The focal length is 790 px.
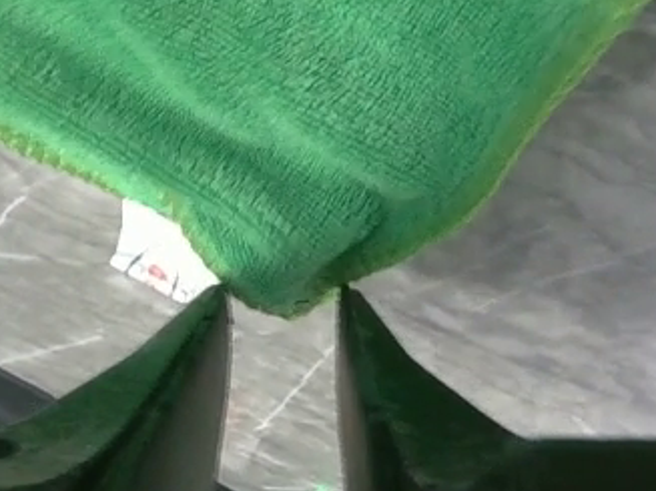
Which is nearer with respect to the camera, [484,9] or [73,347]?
[484,9]

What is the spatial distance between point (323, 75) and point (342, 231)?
3.0cm

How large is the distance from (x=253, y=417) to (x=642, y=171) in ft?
0.555

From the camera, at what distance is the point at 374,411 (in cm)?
8.9

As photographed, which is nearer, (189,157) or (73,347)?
(189,157)

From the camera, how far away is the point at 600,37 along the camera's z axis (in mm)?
97

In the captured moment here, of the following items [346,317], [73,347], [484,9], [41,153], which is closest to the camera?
[484,9]

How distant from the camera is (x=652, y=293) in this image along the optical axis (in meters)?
0.139

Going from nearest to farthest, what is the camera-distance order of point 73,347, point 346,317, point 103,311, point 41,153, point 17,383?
point 346,317 → point 41,153 → point 103,311 → point 73,347 → point 17,383

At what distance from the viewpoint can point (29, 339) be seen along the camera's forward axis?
0.276 meters

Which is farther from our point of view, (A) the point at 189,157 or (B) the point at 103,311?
(B) the point at 103,311

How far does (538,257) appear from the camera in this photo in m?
0.142

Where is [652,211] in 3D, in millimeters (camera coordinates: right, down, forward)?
(51, -5, 124)

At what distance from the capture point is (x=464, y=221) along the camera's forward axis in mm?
142

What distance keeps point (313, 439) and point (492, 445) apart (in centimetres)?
18.1

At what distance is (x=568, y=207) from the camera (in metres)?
0.129

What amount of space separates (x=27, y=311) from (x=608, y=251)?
190mm

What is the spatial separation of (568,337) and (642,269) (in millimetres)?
28

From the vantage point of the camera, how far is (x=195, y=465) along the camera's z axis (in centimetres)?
11.1

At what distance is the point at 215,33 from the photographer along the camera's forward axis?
11.6cm

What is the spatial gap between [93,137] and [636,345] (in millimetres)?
109

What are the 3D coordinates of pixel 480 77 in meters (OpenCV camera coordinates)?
(0.021, -0.023, 0.107)

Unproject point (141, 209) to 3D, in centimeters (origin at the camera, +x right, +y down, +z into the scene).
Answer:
(-4.1, -0.8, 17.2)
